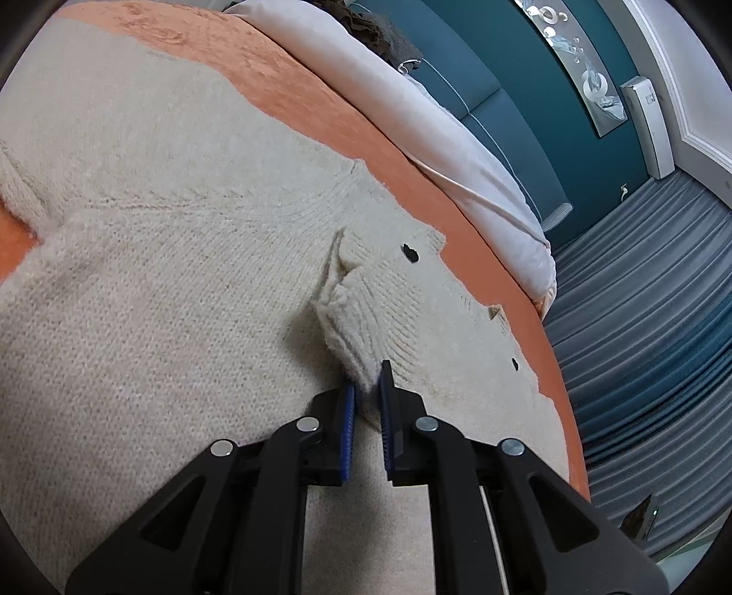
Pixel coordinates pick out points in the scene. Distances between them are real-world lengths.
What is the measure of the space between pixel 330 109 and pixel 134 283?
1.321 feet

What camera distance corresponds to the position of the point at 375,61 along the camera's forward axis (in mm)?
484

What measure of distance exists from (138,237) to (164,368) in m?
0.048

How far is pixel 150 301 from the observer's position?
7.2 cm

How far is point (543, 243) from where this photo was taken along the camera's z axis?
118.7 centimetres

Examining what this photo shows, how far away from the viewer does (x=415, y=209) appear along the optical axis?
1.195 feet

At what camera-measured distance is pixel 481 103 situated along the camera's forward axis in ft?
3.848

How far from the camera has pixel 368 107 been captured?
53.0cm

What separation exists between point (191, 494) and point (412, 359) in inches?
5.22

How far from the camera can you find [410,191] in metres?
0.408

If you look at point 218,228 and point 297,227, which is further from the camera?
point 297,227

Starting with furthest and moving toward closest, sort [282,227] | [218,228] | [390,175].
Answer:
[390,175] → [282,227] → [218,228]

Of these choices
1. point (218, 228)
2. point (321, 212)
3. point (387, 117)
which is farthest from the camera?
point (387, 117)

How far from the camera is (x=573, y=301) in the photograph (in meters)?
1.554

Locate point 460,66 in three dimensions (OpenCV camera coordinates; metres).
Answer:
(0.499, -1.218, 1.043)

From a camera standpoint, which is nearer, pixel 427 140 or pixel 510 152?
pixel 427 140

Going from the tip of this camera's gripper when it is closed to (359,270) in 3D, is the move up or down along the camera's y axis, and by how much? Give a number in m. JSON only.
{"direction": "up", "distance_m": 0.050}

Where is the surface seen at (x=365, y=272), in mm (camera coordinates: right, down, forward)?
(0, -14, 160)

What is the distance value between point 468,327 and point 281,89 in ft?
1.120

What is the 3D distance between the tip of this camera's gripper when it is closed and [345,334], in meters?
0.028

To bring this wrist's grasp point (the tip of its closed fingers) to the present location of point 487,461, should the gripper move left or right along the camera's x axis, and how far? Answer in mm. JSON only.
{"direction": "right", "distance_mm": 35}

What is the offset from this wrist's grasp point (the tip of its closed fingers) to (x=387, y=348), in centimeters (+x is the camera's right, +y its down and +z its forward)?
(1.1, -0.9, 1.2)

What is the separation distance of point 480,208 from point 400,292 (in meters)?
0.706

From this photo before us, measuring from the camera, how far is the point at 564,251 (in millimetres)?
1824

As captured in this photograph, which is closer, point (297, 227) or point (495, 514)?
point (495, 514)

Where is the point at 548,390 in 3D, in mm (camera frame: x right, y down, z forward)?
(450, 227, 563)

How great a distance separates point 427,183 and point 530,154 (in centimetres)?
130.7
